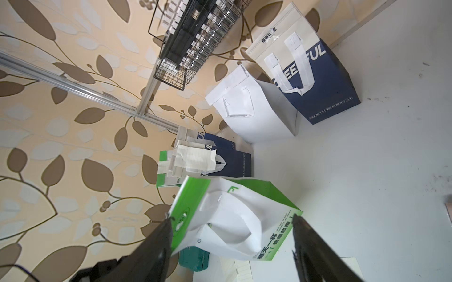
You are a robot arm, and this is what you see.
the white-and-green bag at x=233, y=215 fingertip range	15.5 centimeters
